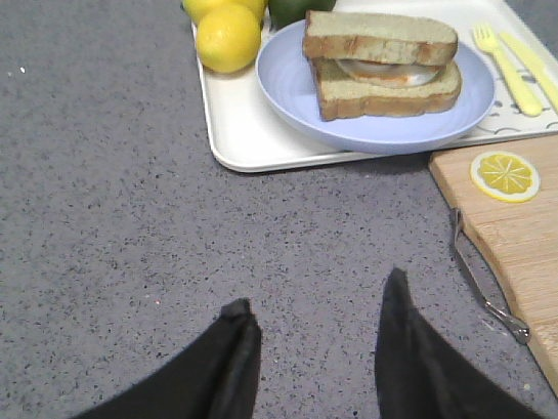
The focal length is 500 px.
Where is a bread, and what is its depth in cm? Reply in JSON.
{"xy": [383, 38], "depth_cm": 43.3}
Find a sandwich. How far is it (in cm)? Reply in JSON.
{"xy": [379, 64], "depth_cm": 46.3}
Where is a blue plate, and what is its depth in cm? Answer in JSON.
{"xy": [288, 86], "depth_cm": 50.3}
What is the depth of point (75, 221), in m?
0.38
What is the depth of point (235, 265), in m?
0.37
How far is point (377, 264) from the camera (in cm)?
38.0
